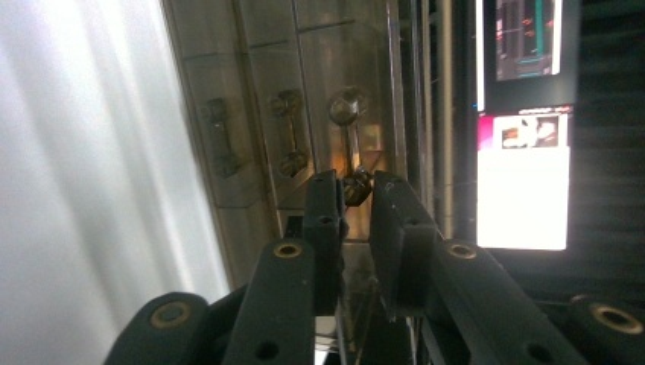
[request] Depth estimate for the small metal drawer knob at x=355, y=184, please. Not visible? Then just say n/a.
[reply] 11.4 centimetres
